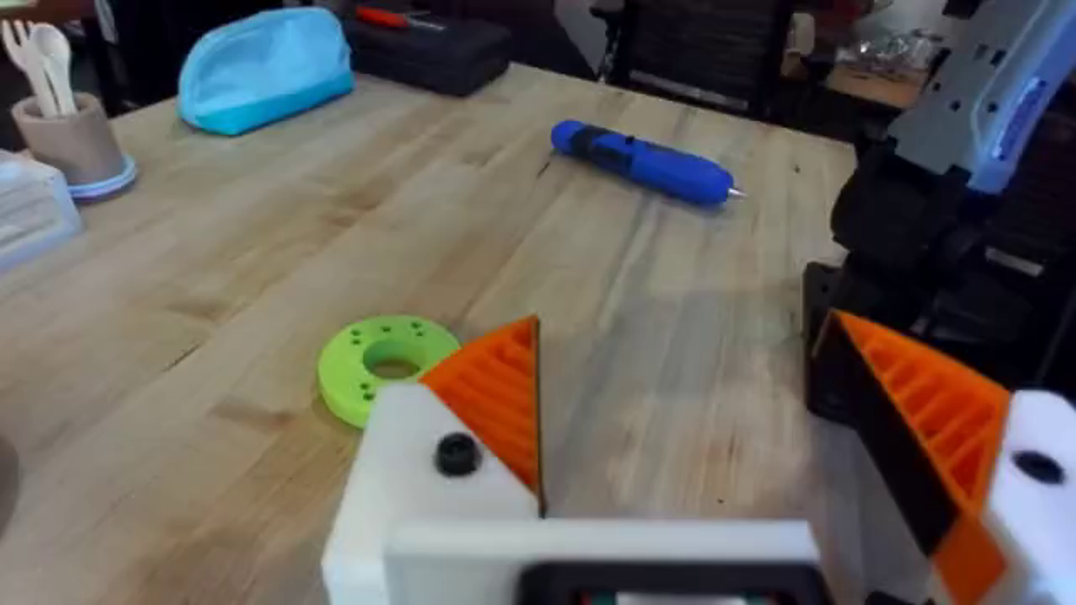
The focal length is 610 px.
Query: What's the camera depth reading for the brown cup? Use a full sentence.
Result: The brown cup appears at a camera distance of 0.48 m.
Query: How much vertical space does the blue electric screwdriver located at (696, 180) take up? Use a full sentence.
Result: As it sits, the blue electric screwdriver located at (696, 180) is 0.04 m tall.
